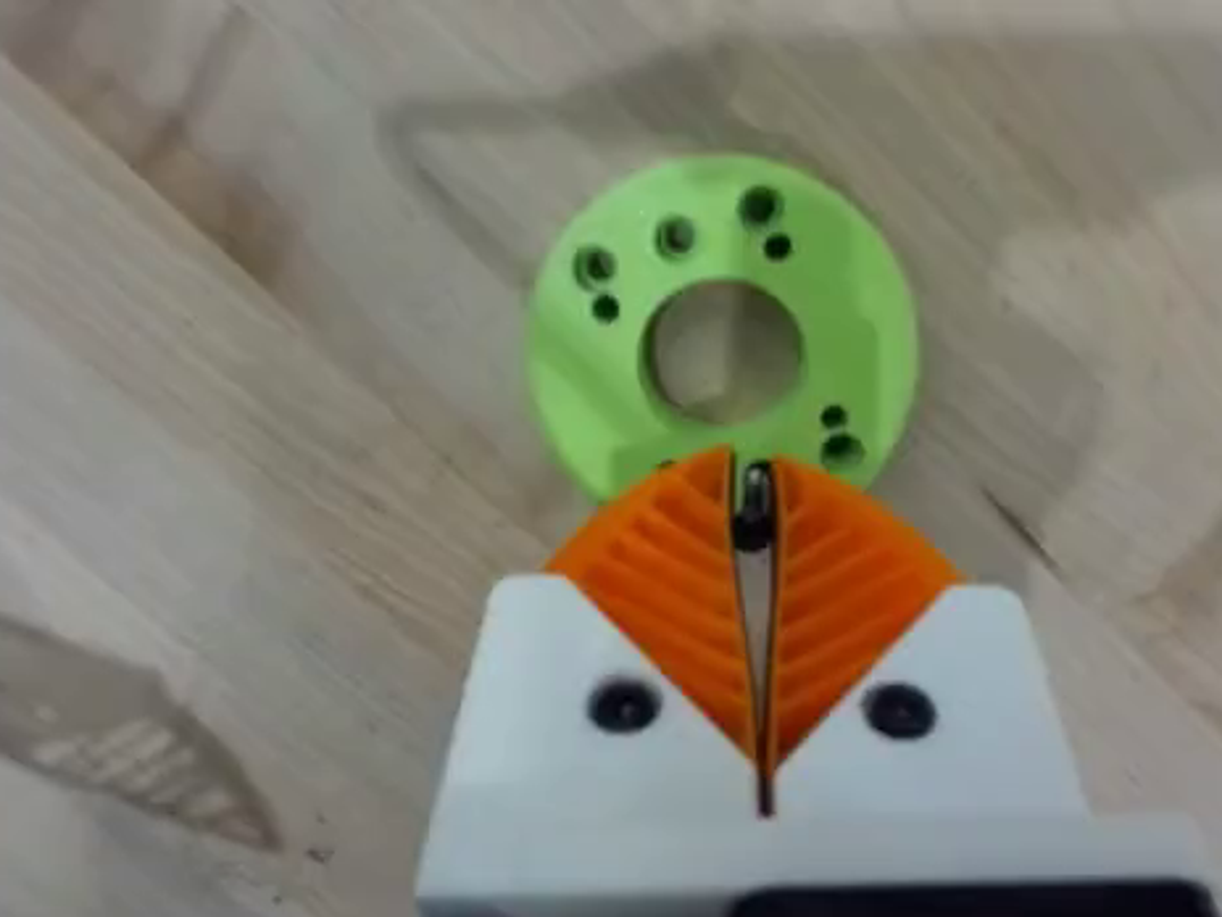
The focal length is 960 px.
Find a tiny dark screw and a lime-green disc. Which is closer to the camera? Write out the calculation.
Tiny dark screw: pixel (622, 699), depth ≈ 14.6 cm
Lime-green disc: pixel (709, 220), depth ≈ 20.5 cm
Comparison: 14.6 < 20.5
Answer: tiny dark screw
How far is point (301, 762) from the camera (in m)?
0.267
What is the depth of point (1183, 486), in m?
0.243
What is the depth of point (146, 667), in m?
0.259
